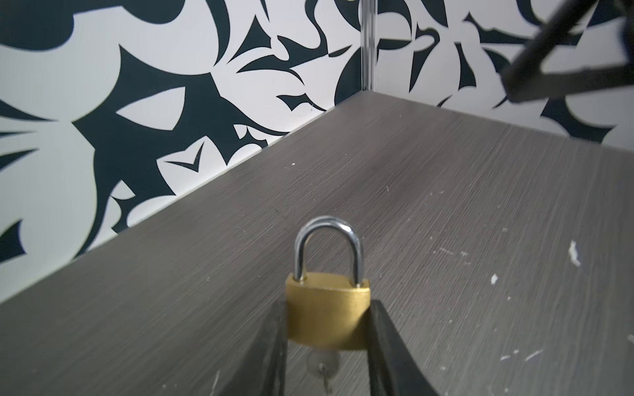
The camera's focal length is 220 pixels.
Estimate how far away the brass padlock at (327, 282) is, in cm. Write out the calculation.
Actual size ≈ 3.4 cm
Edge pixels: (285, 282), (369, 282)
Size in pixels = 369 − 285 = 84 px
Distance = focal length × actual size / size in pixels = 220 × 3.4 / 84 = 8.9 cm
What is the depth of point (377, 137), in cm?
52.6
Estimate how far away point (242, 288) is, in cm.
30.4
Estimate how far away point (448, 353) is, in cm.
22.7
